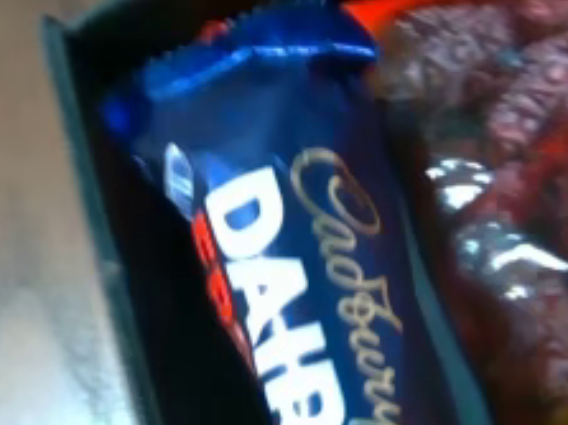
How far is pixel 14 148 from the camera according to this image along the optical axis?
0.768 ft

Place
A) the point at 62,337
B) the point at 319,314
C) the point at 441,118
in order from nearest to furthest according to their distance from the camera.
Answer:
the point at 319,314, the point at 441,118, the point at 62,337

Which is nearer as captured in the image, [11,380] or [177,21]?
[177,21]

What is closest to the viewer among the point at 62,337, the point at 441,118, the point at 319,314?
the point at 319,314

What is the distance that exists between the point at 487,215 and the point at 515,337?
0.02m

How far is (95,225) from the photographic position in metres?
0.11

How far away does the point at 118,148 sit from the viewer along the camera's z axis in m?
0.12

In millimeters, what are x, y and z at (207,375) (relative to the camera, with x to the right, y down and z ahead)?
(-11, 23, 115)

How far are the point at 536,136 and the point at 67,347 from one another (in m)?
0.14

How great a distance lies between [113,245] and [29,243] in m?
0.12

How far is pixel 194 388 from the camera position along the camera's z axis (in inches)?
4.41

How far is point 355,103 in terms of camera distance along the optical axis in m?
0.11

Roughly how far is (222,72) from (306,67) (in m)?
0.01

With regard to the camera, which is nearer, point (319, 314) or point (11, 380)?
point (319, 314)

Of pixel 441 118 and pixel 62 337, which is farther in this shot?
pixel 62 337

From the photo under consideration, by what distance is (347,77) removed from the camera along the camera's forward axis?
11.1cm

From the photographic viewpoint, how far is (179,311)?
117 mm

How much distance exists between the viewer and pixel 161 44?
5.33 inches

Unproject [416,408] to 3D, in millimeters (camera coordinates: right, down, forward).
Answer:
(15, 22, 92)

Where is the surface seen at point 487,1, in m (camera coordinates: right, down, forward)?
(0.030, -0.031, 0.126)

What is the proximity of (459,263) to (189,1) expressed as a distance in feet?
0.19

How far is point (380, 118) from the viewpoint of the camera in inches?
4.71
